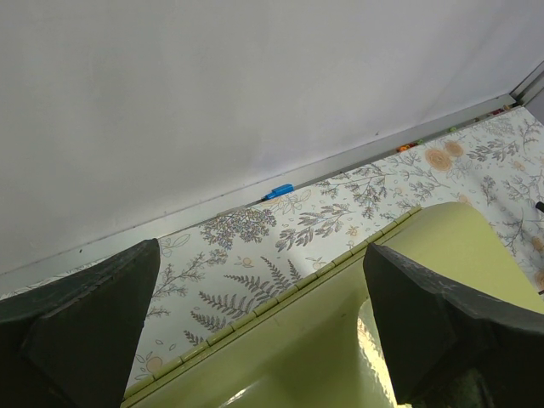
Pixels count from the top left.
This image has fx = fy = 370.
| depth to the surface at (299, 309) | 5.8 in |
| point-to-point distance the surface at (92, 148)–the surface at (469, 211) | 9.6 in |
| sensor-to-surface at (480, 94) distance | 23.1 in |
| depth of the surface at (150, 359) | 11.9 in |
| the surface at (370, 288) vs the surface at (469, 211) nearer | the surface at (370, 288) |
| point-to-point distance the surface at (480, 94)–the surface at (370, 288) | 22.6 in |
